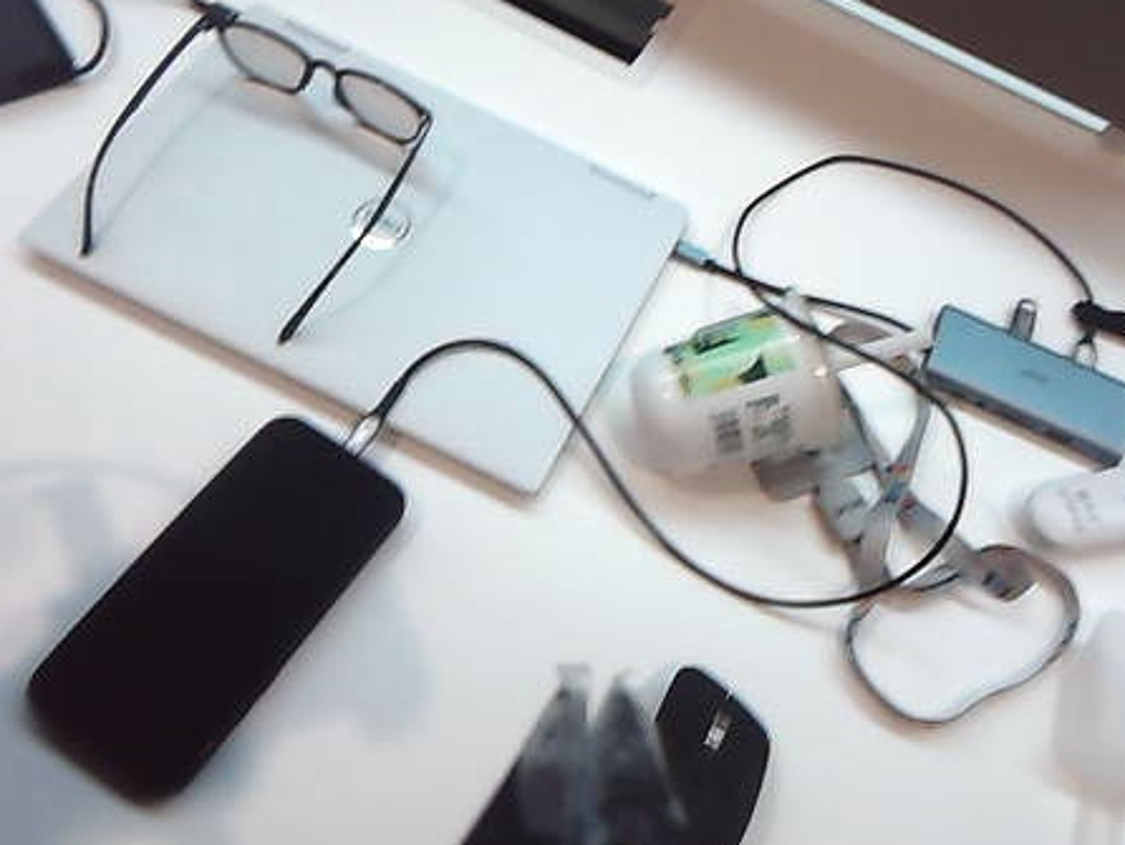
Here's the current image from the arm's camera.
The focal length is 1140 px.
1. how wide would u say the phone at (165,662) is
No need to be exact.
~3 inches
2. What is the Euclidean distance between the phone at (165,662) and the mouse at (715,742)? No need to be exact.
~10 inches
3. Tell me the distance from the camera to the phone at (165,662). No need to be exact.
~20 inches
